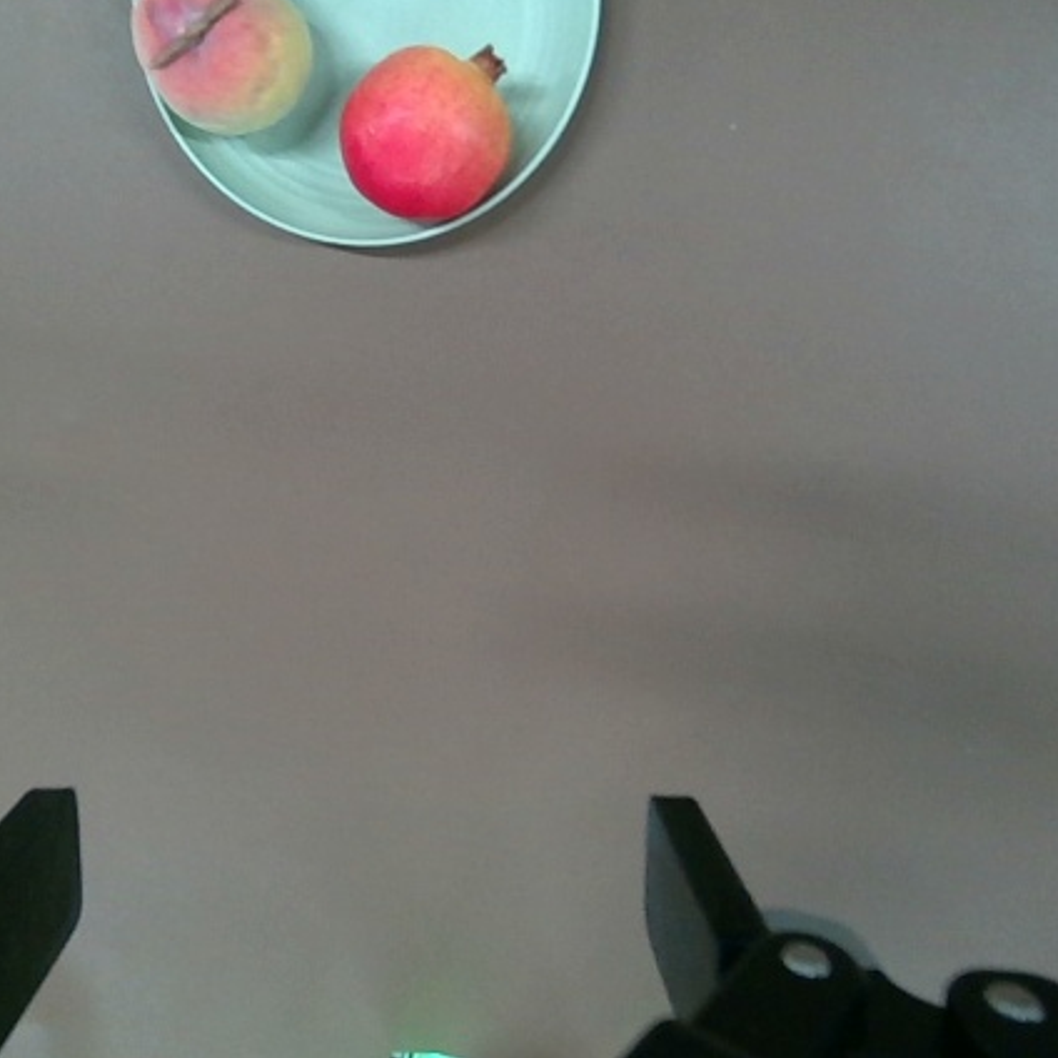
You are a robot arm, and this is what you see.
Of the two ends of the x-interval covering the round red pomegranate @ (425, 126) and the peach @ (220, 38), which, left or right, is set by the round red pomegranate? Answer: right
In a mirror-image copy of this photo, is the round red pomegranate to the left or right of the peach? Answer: left
